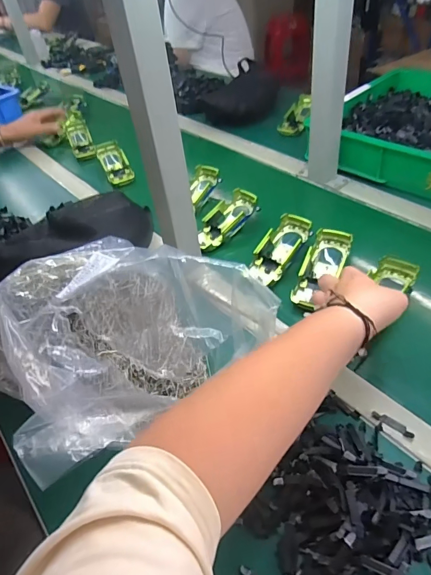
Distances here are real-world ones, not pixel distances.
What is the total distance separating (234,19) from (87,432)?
1.554 m

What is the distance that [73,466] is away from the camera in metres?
0.353

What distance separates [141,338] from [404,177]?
527 millimetres

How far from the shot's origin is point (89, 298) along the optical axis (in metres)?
0.499

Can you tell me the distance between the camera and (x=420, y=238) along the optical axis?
26.79 inches

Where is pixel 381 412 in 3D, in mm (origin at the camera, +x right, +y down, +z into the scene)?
(173, 130, 421)

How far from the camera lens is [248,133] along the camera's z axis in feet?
3.245

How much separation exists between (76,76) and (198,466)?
1648mm

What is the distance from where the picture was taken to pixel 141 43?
40.8cm

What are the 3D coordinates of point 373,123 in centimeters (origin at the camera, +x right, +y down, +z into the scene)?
(31.5, -32.8, 80.6)

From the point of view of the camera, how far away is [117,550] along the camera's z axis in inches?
8.28

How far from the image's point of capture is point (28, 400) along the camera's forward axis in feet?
1.221

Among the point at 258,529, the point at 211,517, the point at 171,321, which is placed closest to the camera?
the point at 211,517

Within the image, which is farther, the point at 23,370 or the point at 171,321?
the point at 171,321

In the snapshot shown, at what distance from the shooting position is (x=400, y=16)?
224.9 centimetres

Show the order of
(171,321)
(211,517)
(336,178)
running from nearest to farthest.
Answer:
(211,517) < (171,321) < (336,178)

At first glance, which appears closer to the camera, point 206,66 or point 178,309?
point 178,309

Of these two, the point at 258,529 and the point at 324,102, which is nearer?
the point at 258,529

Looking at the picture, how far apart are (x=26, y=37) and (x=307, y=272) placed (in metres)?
1.682

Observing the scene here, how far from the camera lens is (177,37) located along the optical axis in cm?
145.1

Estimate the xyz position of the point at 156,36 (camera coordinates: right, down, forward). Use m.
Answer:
(-0.060, -0.257, 0.413)

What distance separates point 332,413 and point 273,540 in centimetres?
13.9

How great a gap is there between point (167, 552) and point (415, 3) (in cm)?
281.9
